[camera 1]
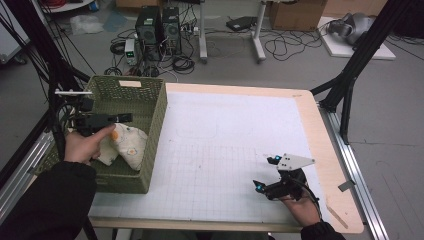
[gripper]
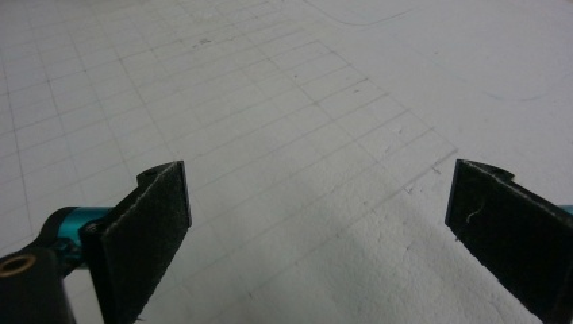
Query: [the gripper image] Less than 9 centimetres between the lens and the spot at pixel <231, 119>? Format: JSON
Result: {"value": false}
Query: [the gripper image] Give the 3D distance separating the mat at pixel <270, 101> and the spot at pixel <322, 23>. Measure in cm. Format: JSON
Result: {"value_cm": 11.1}
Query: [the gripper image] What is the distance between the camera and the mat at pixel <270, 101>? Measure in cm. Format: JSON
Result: {"value_cm": 19.6}
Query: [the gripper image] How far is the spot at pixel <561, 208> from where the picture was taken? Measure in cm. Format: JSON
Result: {"value_cm": 6.6}
